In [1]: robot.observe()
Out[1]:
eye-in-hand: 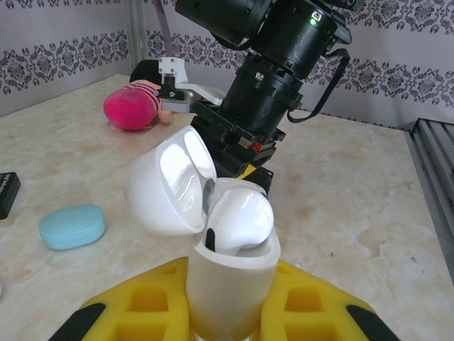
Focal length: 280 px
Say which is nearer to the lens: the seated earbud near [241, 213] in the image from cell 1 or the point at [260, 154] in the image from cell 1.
the seated earbud near [241, 213] in the image from cell 1
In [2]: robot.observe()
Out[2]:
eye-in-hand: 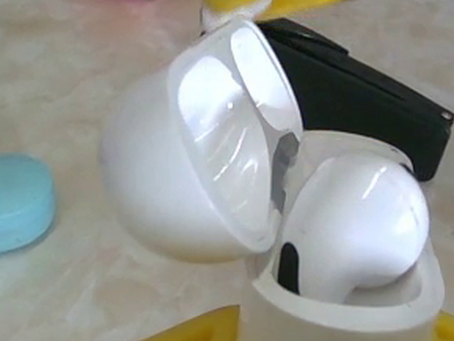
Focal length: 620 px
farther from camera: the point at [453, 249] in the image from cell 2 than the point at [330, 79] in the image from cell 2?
no
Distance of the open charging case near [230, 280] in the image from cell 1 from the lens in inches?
2.3in
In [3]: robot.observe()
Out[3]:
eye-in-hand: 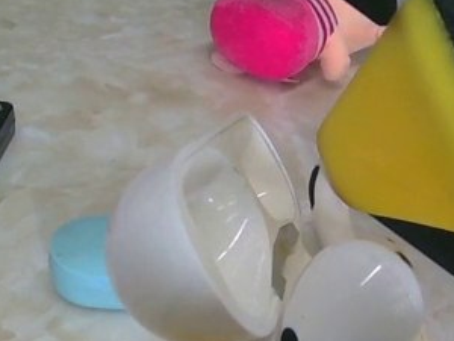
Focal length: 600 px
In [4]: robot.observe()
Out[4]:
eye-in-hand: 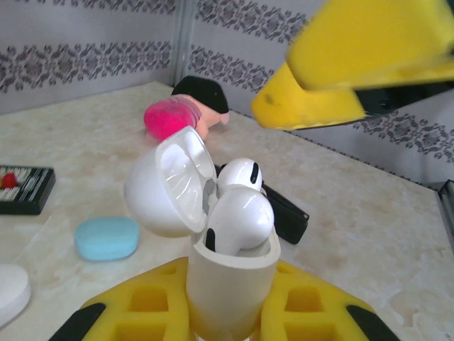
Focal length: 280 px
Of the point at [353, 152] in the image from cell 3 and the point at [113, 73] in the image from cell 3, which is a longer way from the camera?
the point at [113, 73] in the image from cell 3
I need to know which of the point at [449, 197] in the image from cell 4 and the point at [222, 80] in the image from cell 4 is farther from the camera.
the point at [222, 80] in the image from cell 4
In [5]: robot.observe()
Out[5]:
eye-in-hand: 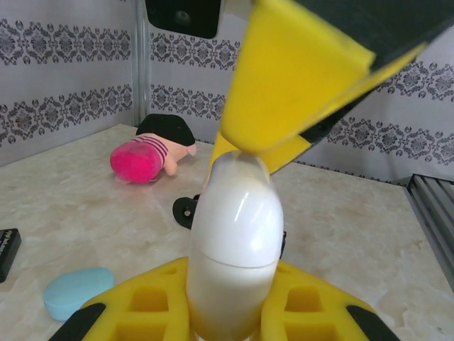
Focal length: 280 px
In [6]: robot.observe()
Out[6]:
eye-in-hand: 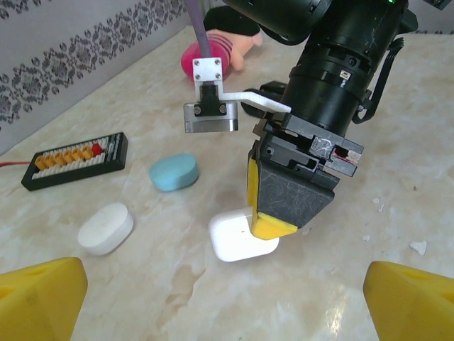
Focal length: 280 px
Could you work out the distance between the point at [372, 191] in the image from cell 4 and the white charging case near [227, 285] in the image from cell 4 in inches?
20.3in
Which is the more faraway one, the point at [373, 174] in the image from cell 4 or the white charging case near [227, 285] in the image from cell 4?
the point at [373, 174] in the image from cell 4
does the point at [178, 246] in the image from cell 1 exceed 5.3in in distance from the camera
yes
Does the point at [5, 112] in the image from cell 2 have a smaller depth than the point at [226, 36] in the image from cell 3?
yes
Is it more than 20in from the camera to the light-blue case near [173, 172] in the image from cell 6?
no
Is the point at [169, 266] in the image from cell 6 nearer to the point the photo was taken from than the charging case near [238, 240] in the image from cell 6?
no
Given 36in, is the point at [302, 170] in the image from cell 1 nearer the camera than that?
yes
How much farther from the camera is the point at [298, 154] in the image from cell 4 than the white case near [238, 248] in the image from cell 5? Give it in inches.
19.8in
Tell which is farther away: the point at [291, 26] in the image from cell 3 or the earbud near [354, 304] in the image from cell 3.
the point at [291, 26] in the image from cell 3
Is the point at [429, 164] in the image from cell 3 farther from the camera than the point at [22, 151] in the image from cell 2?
no
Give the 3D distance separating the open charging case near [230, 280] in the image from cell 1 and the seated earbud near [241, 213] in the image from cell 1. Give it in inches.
0.6in
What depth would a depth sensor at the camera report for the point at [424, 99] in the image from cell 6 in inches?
15.0in
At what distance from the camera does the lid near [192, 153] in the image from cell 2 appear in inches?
2.3in
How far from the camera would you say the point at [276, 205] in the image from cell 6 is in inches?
7.9in
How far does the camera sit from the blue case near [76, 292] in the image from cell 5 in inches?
9.8in
